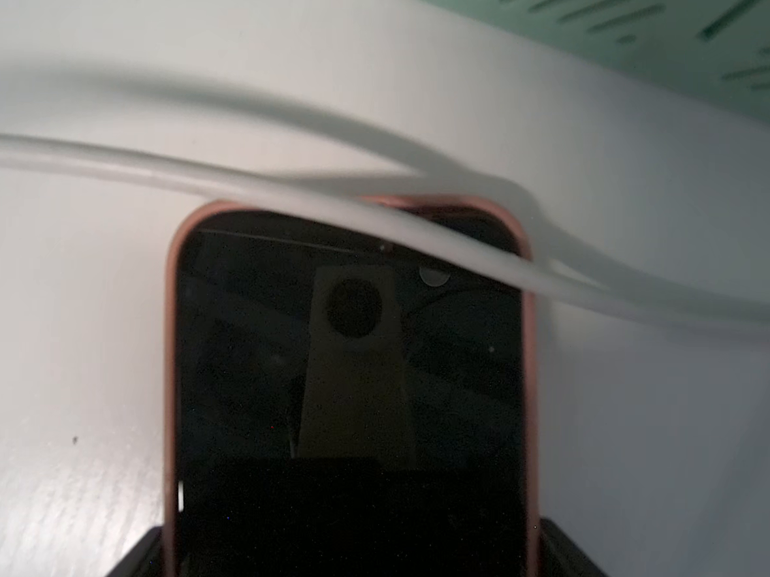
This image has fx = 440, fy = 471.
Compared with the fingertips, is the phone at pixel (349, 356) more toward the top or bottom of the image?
The phone at pixel (349, 356) is nearer the top of the image than the fingertips.
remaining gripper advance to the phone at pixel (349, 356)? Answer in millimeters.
About 8 mm, forward only.
